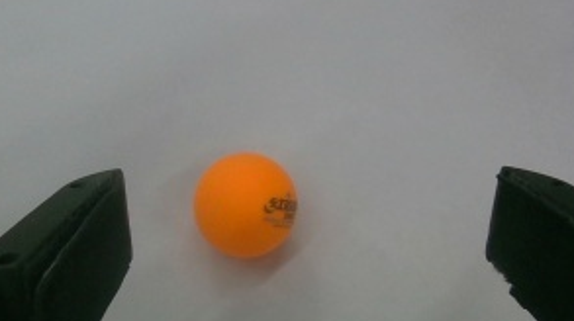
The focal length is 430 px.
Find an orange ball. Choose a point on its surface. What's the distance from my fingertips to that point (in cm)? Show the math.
Where the fingertips would meet: at (302, 190), depth ≈ 11.4 cm
Orange ball: at (245, 206), depth ≈ 14.8 cm
Forward = object depth - fingertip depth = 14.8 - 11.4 = 3.4 cm
Right of the fingertips ≈ -1.7 cm
Down from the fingertips ≈ 0.8 cm
Straight-line distance = sqrt(forward^2 + right^2 + down^2) = sqrt(3.4^2 + (-1.7)^2 + 0.8^2) = 3.9 cm
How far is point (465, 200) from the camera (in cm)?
20.3
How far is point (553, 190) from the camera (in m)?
0.069
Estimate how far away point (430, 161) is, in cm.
21.2
